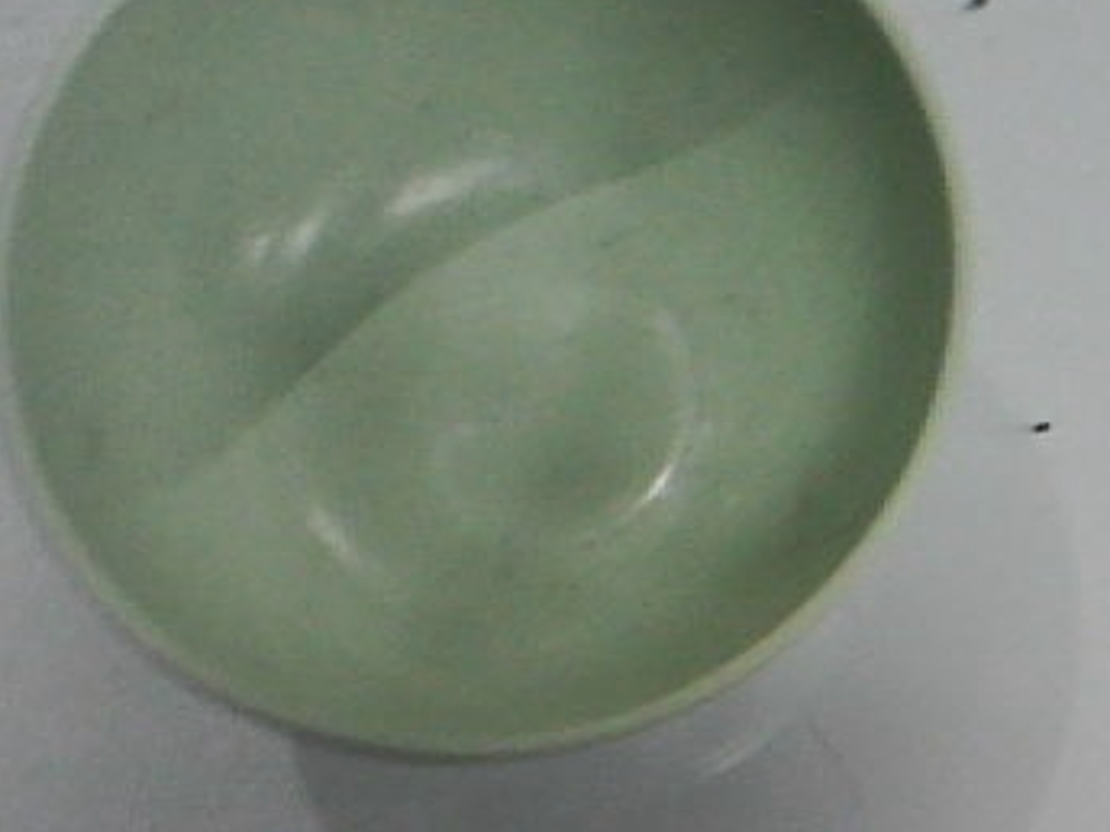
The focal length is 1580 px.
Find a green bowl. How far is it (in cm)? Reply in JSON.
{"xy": [482, 262], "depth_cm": 28.6}
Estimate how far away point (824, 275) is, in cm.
26.2
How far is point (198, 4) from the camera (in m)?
0.244
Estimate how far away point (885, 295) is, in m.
0.247
